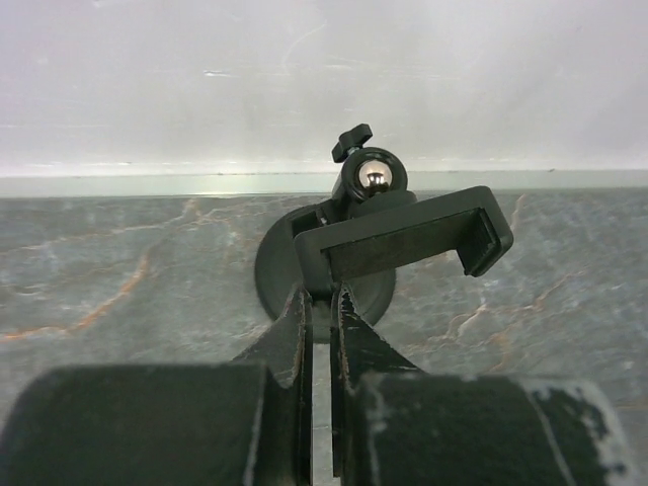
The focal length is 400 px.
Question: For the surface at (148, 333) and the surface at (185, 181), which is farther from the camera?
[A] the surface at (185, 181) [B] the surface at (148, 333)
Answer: [A]

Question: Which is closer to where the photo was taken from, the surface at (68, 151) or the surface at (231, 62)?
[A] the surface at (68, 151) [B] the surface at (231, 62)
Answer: [B]

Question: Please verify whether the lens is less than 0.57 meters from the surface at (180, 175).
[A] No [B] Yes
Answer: [B]

